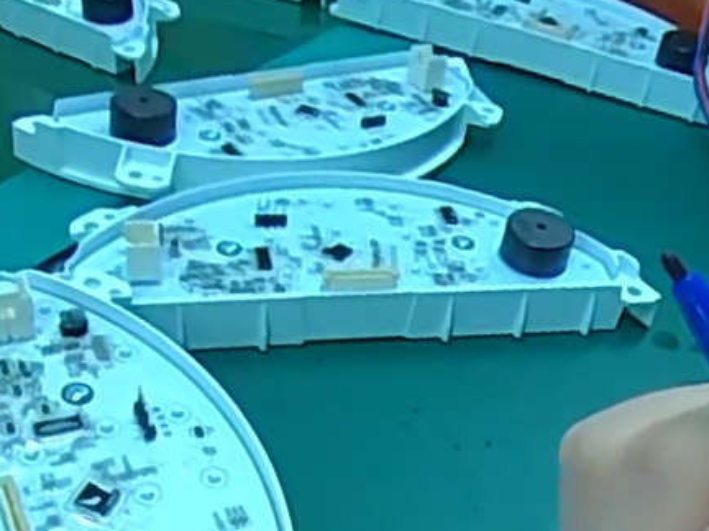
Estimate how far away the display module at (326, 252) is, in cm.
32.7
